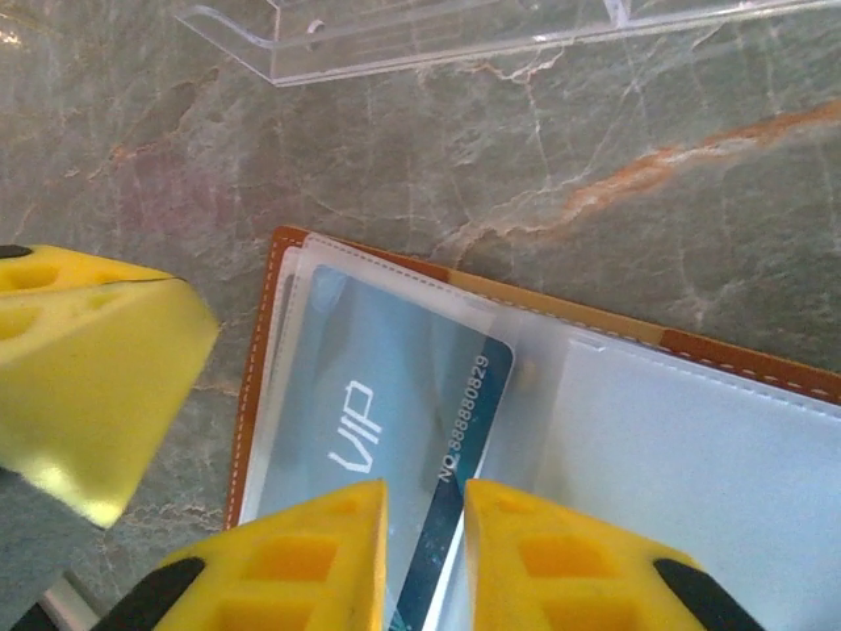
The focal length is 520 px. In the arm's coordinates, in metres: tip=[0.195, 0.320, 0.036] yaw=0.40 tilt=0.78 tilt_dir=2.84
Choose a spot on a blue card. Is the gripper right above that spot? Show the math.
Blue card: pixel (396, 387)
Going straight down, the gripper lands at: (461, 488)
Offset right in the image ~ -0.017 m
Offset up in the image ~ 0.019 m
Image right, in the arm's axes = (cos(yaw), sin(yaw)) = (cos(0.40), sin(0.40)) = (0.921, 0.389)
Image up, in the arm's axes = (-sin(yaw), cos(yaw)) = (-0.389, 0.921)
Move = offset right * image right + offset up * image up = -0.017 * (0.921, 0.389) + 0.019 * (-0.389, 0.921) = (-0.023, 0.011) m
Goal = tip + move = (0.195, 0.320) + (-0.023, 0.011) = (0.172, 0.331) m
Length of the move = sqrt((-0.023)**2 + 0.011**2) = 0.025 m
Lined up (within 0.02 m)? 0.025 >= 0.02, so no
